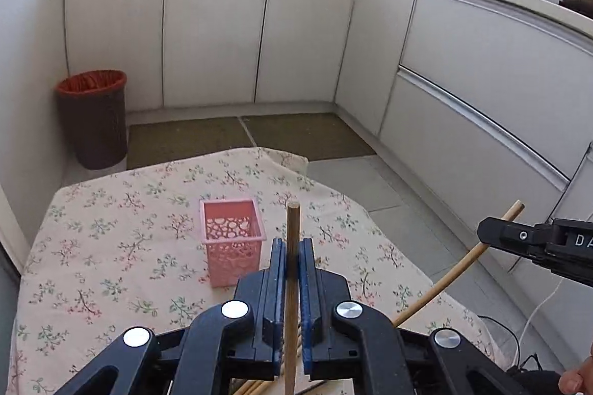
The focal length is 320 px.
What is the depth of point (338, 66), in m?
1.400
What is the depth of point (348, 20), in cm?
127.2
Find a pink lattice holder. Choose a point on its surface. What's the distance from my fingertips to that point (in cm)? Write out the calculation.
Where the fingertips would meet: pixel (293, 254), depth ≈ 13.1 cm
Pink lattice holder: pixel (230, 246), depth ≈ 36.0 cm
Forward = object depth - fingertip depth = 36.0 - 13.1 = 22.9 cm
Right of the fingertips ≈ -7.5 cm
Down from the fingertips ≈ 5.4 cm
Distance = √(forward² + right² + down²) = √(22.9² + (-7.5)² + 5.4²) = 24.7 cm
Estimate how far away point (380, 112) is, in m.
1.199
